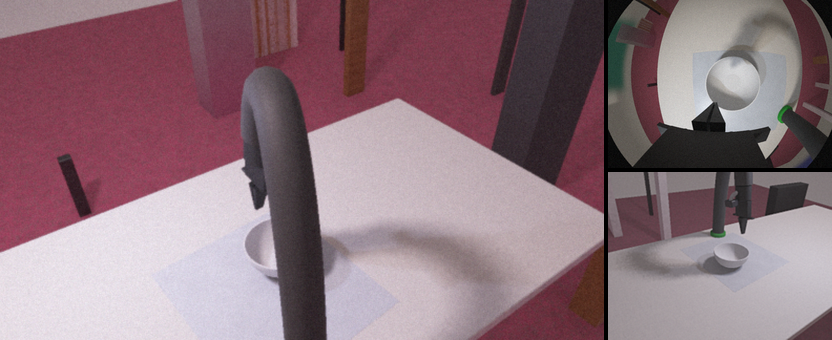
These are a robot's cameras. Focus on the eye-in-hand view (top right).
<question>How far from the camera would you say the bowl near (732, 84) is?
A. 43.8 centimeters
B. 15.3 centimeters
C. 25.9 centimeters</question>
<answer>C.</answer>
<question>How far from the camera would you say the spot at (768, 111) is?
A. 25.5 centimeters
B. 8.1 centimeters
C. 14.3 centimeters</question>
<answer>A.</answer>
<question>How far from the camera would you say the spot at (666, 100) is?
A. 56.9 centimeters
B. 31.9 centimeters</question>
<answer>B.</answer>
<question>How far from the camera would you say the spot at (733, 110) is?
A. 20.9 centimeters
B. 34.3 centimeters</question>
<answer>A.</answer>
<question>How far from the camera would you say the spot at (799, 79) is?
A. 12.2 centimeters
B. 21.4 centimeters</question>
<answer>B.</answer>
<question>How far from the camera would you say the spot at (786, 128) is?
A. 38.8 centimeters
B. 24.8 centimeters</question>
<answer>B.</answer>
